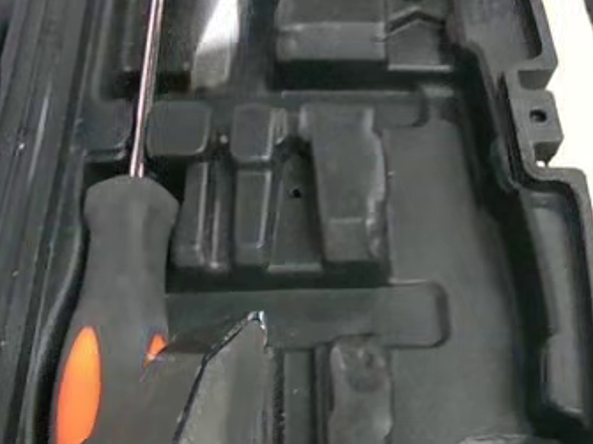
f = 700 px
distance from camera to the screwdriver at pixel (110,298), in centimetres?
17.5 centimetres
